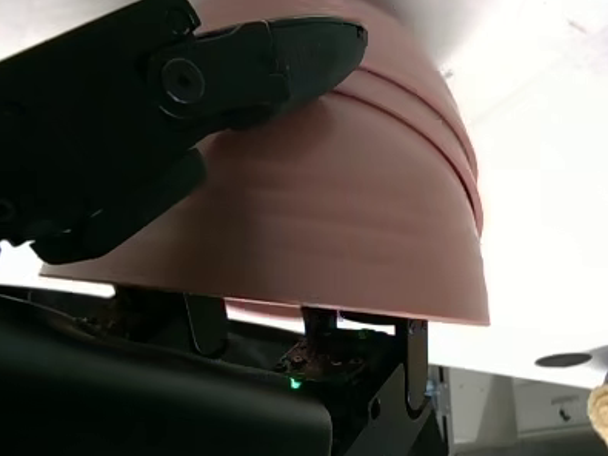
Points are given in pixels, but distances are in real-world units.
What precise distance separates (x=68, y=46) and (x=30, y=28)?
155mm

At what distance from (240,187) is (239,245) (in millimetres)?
13

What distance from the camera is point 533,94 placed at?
25.4 cm

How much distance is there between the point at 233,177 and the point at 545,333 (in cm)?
47.0

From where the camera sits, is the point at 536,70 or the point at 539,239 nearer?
the point at 536,70

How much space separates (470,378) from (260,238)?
1.917 m

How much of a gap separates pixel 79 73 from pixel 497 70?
0.634ft

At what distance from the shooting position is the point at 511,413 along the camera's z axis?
1.778m

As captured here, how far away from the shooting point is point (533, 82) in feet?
0.811

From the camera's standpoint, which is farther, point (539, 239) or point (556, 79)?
point (539, 239)

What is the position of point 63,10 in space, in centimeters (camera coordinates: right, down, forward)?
(-8.2, -7.5, 21.6)

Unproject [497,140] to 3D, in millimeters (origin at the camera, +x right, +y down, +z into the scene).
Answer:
(92, -41, 284)

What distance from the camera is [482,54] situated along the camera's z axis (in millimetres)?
235

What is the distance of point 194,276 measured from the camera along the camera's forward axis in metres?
0.131

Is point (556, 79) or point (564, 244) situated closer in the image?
point (556, 79)

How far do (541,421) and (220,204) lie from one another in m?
1.808

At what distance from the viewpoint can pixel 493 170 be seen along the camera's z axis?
0.305m

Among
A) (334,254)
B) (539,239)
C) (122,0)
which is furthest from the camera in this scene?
(539,239)

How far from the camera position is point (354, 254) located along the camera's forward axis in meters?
0.134

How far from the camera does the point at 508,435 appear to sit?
1768 millimetres

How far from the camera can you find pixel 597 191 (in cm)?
31.7

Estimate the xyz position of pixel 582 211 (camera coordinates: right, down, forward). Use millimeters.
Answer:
(160, -9, 339)

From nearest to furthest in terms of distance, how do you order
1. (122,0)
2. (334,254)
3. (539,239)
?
(334,254), (122,0), (539,239)
